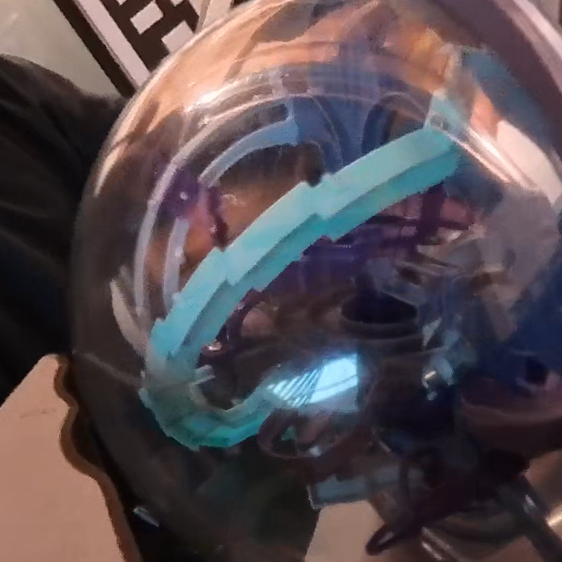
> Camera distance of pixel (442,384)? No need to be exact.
98 millimeters
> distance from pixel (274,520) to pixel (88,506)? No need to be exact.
40 millimeters
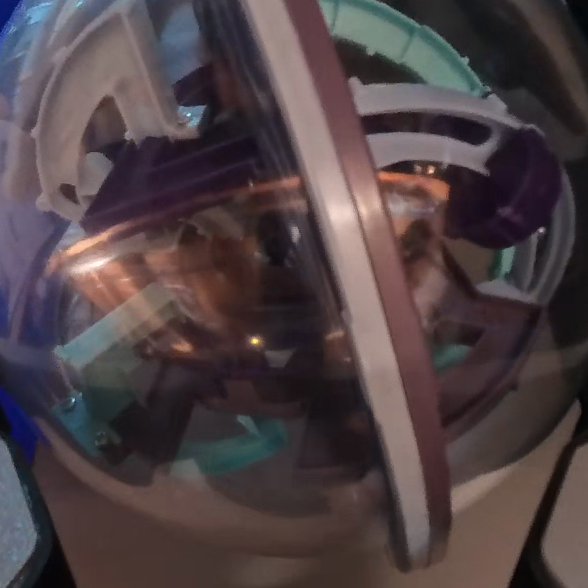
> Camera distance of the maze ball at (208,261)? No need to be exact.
84 millimeters
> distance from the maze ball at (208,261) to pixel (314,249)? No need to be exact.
17 millimeters
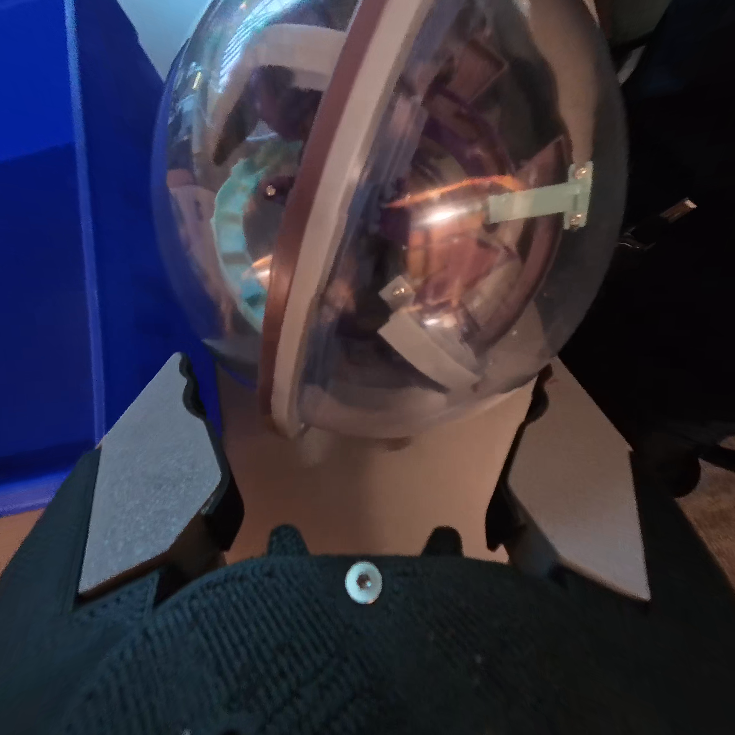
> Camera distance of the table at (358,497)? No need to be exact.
200 millimeters
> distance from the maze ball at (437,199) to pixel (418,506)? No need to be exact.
180 millimeters
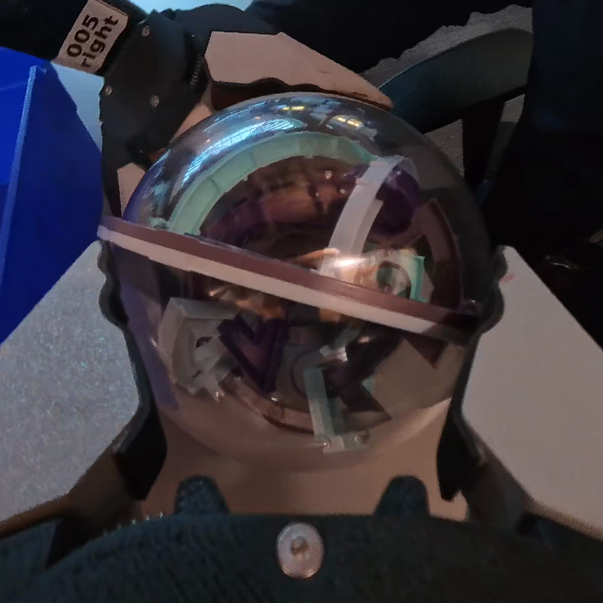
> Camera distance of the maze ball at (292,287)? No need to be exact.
100 millimeters
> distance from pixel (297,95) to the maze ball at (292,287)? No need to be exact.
82 millimeters
